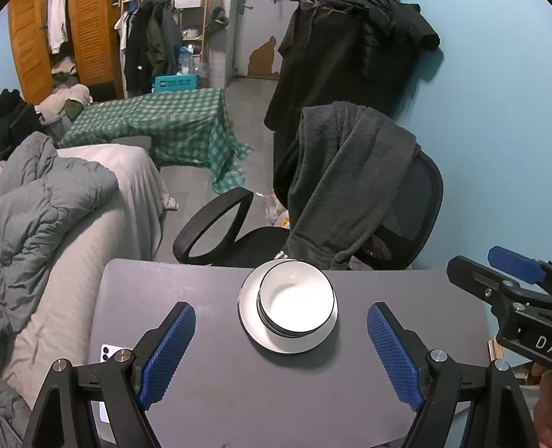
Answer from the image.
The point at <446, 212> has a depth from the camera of 68 cm.
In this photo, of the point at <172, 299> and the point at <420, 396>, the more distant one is the point at <172, 299>.
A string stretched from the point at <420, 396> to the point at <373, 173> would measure 54 cm.
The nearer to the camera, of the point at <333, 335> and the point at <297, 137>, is the point at <333, 335>.
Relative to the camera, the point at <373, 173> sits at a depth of 54 cm.
